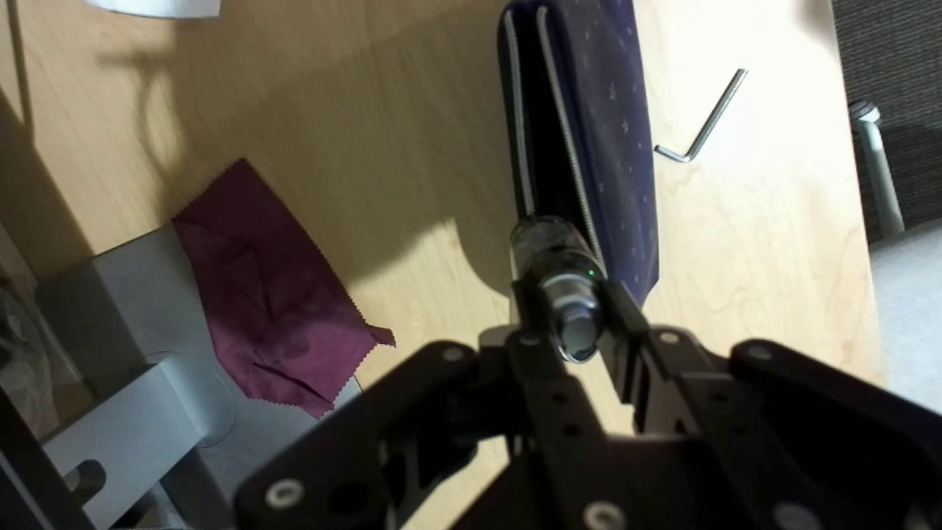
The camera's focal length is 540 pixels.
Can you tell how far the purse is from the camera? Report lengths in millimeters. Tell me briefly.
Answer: Somewhere near 195 mm.
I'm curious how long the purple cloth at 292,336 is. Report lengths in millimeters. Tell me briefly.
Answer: 164 mm.
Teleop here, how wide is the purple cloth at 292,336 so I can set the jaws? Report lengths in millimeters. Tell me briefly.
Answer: Probably around 101 mm.
